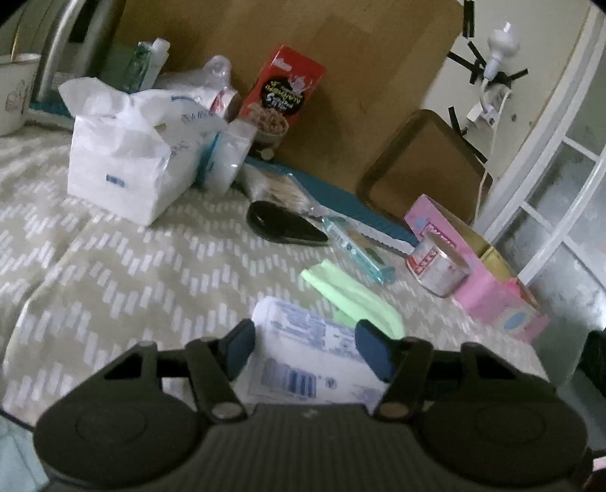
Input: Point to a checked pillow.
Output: not in the image
Input: i need the depth for the folded light green cloth
Don't use digits.
Output: twenty-three centimetres
